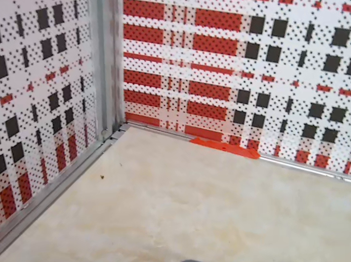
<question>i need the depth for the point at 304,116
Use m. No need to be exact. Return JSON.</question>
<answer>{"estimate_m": 0.52}</answer>
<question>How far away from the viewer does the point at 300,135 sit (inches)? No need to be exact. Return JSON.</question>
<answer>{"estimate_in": 21}</answer>
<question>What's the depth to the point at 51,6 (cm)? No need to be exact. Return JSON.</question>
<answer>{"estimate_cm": 43}</answer>
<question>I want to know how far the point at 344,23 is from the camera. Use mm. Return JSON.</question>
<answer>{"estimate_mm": 448}</answer>
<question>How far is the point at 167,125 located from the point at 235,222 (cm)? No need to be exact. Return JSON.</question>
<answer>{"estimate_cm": 26}</answer>
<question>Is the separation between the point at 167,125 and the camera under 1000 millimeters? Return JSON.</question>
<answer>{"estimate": true}</answer>
